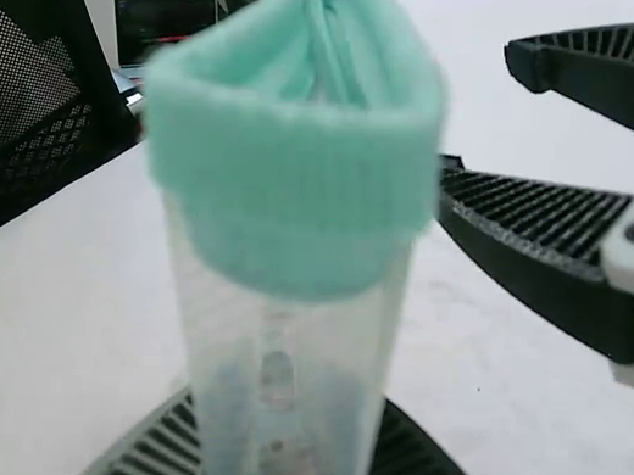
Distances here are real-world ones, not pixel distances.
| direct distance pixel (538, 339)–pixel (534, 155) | 13.5 cm |
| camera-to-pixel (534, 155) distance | 34.7 cm |
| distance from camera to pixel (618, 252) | 8.7 cm |
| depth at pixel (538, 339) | 25.9 cm |
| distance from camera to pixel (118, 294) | 30.5 cm |
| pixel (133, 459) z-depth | 8.9 cm |
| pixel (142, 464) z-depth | 8.9 cm |
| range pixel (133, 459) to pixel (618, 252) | 8.4 cm |
